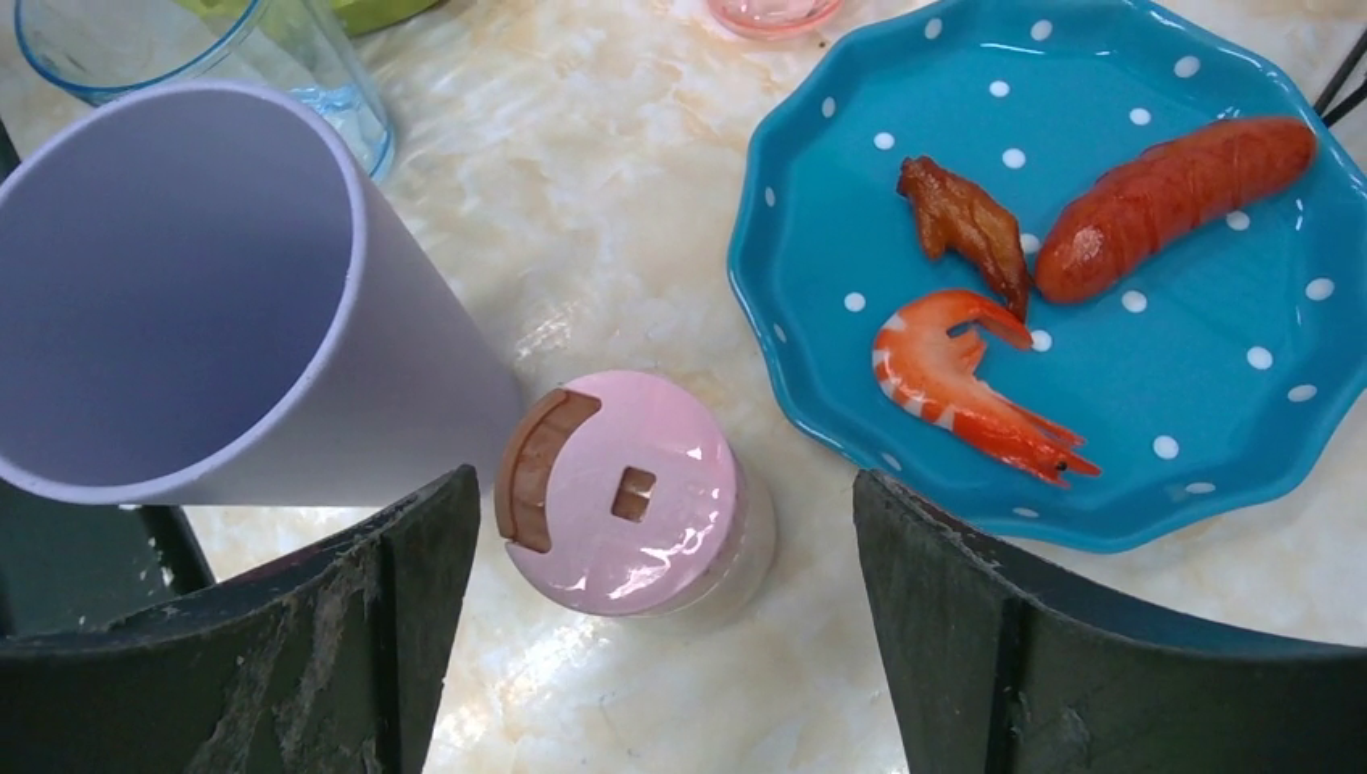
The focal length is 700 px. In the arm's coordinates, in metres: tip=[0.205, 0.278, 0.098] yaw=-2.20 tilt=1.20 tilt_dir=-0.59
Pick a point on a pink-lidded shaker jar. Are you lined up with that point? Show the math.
Pink-lidded shaker jar: pixel (632, 492)
Spot straight below the gripper: (665, 487)
Gap right in the picture: about -0.004 m
Gap up in the picture: about -0.004 m
Picture right, in the arm's axes = (cos(yaw), sin(yaw)) = (cos(-2.20), sin(-2.20)) = (-0.589, -0.808)
Picture up, in the arm's axes = (-sin(yaw), cos(yaw)) = (0.808, -0.589)
Move = gap right * picture right + gap up * picture up = -0.004 * (-0.589, -0.808) + (-0.004) * (0.808, -0.589) = (-0.001, 0.006) m
New position = tip + move = (0.205, 0.278) + (-0.001, 0.006) = (0.204, 0.284) m
Distance to move = sqrt((-0.001)^2 + 0.006^2) = 0.006 m
Lined up (within 0.02 m)? 0.006 < 0.02, so yes
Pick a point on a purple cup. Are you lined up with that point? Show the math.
Purple cup: pixel (194, 307)
Spot straight below the gripper: (665, 487)
Gap right in the picture: about -0.123 m
Gap up in the picture: about 0.049 m
Picture right, in the arm's axes = (cos(yaw), sin(yaw)) = (cos(-2.20), sin(-2.20)) = (-0.589, -0.808)
Picture up, in the arm's axes = (-sin(yaw), cos(yaw)) = (0.808, -0.589)
Move = gap right * picture right + gap up * picture up = -0.123 * (-0.589, -0.808) + 0.049 * (0.808, -0.589) = (0.112, 0.071) m
New position = tip + move = (0.205, 0.278) + (0.112, 0.071) = (0.317, 0.349) m
Distance to move = sqrt(0.112^2 + 0.071^2) = 0.133 m
Lined up (within 0.02 m)? 0.133 >= 0.02, so no
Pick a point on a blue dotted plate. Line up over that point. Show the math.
Blue dotted plate: pixel (1193, 370)
Spot straight below the gripper: (665, 487)
Gap right in the picture: about 0.159 m
Gap up in the picture: about 0.049 m
Picture right, in the arm's axes = (cos(yaw), sin(yaw)) = (cos(-2.20), sin(-2.20)) = (-0.589, -0.808)
Picture up, in the arm's axes = (-sin(yaw), cos(yaw)) = (0.808, -0.589)
Move = gap right * picture right + gap up * picture up = 0.159 * (-0.589, -0.808) + 0.049 * (0.808, -0.589) = (-0.054, -0.157) m
New position = tip + move = (0.205, 0.278) + (-0.054, -0.157) = (0.151, 0.121) m
Distance to move = sqrt((-0.054)^2 + (-0.157)^2) = 0.166 m
Lined up already (within 0.02 m)? 0.166 >= 0.02, so no
